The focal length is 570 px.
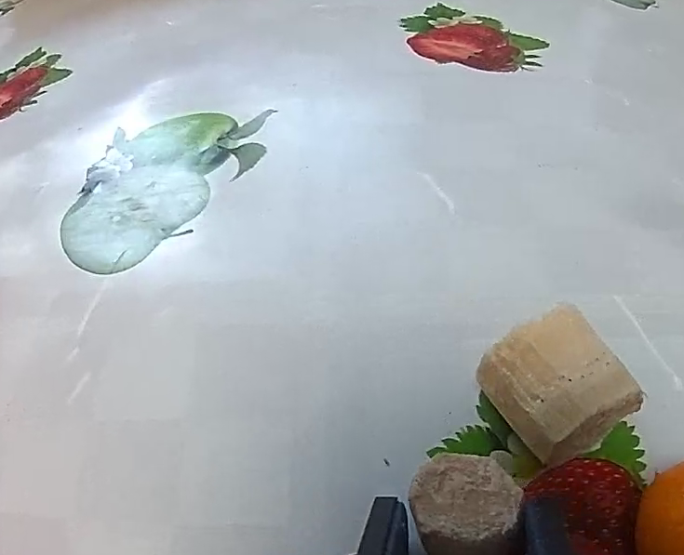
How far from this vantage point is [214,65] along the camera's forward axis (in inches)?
10.93

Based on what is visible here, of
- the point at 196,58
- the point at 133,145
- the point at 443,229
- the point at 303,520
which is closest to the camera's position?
the point at 303,520

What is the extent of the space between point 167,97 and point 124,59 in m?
0.07

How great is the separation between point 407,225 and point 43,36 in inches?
13.24

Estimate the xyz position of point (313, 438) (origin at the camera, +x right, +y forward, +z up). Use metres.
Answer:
(-0.008, 0.140, -0.040)

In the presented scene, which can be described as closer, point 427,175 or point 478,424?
point 478,424

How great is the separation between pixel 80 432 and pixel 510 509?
11.6 cm

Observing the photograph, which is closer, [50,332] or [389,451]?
[389,451]

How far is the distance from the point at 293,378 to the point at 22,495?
0.281ft

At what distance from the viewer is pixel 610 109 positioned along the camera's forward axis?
9.45 inches

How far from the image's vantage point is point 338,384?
0.493ft

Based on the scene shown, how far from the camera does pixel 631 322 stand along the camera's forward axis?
158mm

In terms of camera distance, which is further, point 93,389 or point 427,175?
point 427,175

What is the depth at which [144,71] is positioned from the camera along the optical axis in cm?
28.3

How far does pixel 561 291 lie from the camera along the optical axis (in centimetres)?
16.7

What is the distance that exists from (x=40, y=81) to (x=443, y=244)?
0.27m

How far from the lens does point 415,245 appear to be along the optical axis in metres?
0.18

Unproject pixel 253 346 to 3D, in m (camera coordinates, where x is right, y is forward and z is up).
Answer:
(-0.025, 0.161, -0.019)

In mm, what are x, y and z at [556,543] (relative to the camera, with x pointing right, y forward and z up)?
(38, 90, -48)

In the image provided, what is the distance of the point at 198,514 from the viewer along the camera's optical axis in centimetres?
12.9

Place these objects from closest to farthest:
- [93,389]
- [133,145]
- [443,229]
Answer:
1. [93,389]
2. [443,229]
3. [133,145]

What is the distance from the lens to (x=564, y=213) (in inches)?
7.53

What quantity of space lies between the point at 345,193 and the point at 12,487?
144 mm
